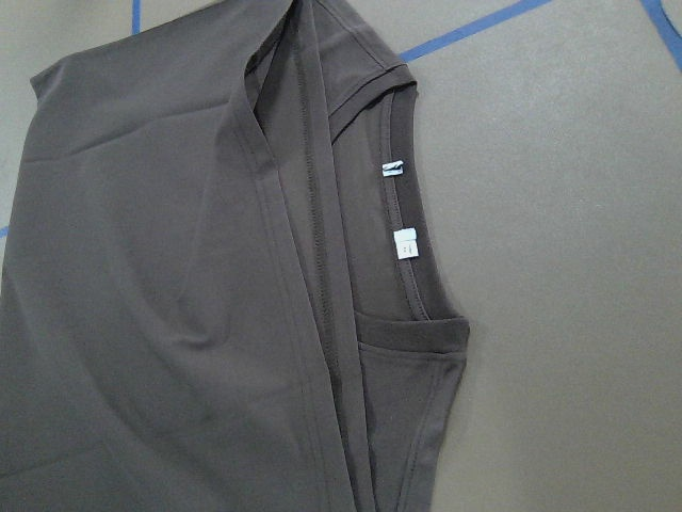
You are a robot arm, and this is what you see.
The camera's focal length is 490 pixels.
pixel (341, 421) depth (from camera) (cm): 27.9
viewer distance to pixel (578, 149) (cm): 28.2
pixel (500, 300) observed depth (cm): 27.1
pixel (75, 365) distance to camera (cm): 37.0
